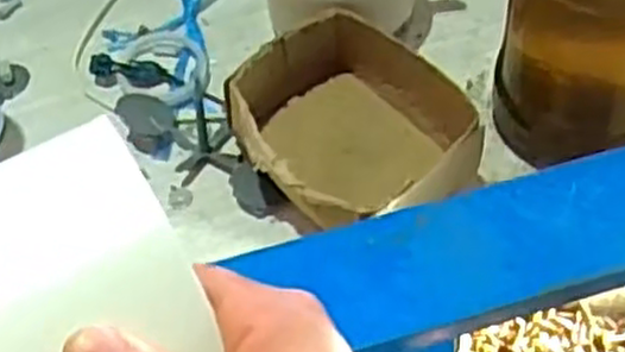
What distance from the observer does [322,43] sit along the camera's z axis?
0.570 m

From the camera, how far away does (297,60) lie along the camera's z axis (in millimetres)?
560

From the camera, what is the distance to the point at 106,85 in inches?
24.21

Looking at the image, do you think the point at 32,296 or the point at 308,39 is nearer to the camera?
the point at 32,296

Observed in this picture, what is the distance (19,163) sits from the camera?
286 mm

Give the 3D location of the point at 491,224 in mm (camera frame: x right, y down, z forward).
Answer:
(65, 18, 322)

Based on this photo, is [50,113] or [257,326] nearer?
[257,326]

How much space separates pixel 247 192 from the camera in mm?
543

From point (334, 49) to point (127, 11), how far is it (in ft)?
0.563

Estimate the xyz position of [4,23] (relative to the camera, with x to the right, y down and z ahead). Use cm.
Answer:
(-22.8, -11.3, 65.9)

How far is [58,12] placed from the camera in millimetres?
666

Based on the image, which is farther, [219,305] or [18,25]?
[18,25]

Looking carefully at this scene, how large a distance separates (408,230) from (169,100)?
318 millimetres

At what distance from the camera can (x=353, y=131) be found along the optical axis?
568 mm

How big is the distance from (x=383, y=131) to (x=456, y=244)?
254 millimetres

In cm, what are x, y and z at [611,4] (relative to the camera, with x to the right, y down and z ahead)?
(14.6, -8.4, 43.5)

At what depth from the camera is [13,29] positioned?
0.655 m

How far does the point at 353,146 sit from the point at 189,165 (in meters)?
0.105

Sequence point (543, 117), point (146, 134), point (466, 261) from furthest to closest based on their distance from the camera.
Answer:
point (146, 134)
point (543, 117)
point (466, 261)

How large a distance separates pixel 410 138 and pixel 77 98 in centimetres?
23.0

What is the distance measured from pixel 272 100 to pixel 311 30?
0.164 feet

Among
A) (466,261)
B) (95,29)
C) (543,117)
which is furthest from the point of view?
(95,29)

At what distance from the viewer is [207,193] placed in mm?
558
